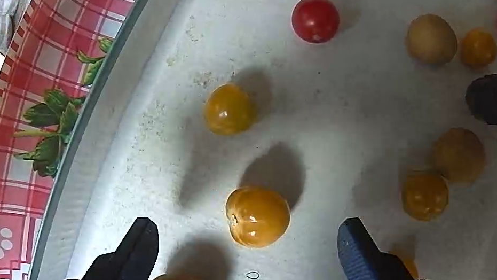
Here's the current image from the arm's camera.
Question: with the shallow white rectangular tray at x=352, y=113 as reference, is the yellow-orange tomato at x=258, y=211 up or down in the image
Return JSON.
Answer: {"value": "down"}

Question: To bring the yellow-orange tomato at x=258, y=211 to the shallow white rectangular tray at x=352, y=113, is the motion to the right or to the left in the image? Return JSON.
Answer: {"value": "right"}

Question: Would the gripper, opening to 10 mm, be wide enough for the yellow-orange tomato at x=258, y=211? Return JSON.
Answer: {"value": false}

